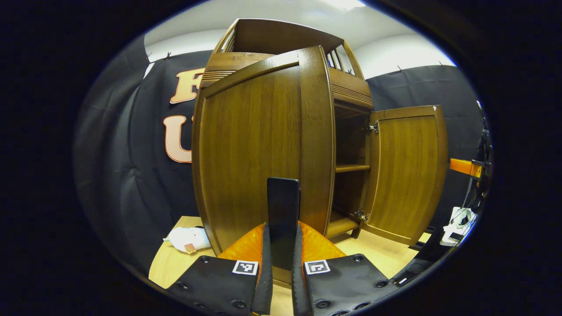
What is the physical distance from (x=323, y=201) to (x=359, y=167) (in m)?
0.333

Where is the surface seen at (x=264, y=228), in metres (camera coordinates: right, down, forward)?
(-0.016, 0.076, 0.123)

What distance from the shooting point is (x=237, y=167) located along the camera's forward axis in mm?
208

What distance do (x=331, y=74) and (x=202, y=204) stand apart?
54.2 cm

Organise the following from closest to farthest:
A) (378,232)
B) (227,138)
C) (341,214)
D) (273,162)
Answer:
(273,162), (227,138), (378,232), (341,214)

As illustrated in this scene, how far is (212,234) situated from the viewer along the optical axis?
27.1 centimetres

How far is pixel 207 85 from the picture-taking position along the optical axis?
0.251 m

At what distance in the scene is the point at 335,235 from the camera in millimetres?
429

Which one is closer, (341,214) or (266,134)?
(266,134)

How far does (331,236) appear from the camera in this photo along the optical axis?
423mm

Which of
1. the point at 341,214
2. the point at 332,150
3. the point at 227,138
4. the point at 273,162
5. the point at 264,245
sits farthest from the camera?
the point at 341,214

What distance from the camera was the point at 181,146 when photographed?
2.080 ft

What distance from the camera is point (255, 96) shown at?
0.184m

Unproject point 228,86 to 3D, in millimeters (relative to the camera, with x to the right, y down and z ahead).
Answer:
(-93, -151, 209)

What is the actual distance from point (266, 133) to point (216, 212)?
207mm

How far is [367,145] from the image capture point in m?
0.452

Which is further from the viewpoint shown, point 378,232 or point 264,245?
point 378,232

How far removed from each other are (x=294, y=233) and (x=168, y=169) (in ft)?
2.780

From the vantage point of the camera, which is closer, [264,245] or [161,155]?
[264,245]

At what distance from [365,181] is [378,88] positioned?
1332 mm

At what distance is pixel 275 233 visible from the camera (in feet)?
0.381

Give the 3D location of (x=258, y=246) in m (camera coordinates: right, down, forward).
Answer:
(-0.017, 0.076, 0.089)

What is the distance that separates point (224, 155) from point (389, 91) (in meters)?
1.831
